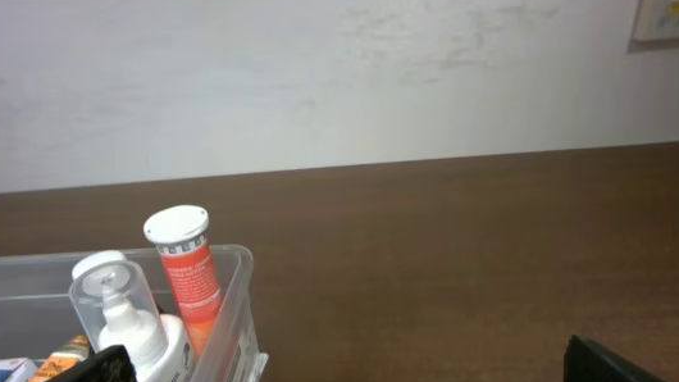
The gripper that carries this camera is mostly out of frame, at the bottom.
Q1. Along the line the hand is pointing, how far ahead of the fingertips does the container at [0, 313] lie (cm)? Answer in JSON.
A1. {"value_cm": 18.1}

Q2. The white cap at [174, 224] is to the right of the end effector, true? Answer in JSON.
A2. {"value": false}

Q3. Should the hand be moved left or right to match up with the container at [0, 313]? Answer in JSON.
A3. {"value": "left"}

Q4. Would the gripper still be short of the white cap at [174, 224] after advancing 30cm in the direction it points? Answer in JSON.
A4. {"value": false}

